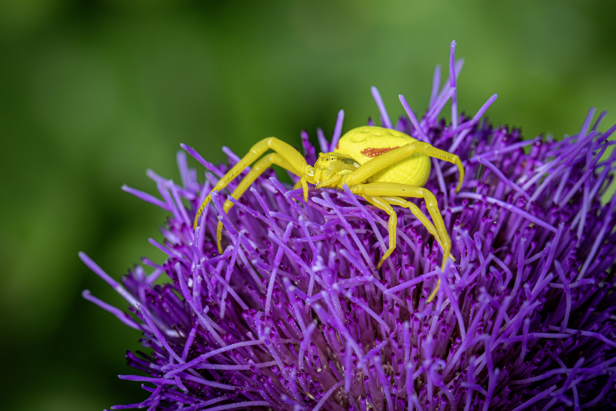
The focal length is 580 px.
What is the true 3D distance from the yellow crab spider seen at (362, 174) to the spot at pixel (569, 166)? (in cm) 2.0 centimeters.
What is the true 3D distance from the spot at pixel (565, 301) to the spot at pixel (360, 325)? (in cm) 1.6 centimeters.
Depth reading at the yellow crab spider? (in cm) 4.3 centimeters.
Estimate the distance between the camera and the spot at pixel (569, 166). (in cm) 5.0 centimeters.
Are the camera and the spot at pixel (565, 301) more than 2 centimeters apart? Yes.
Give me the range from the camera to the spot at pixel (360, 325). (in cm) 4.3 centimeters.
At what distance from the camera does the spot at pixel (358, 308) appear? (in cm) 4.2 centimeters.
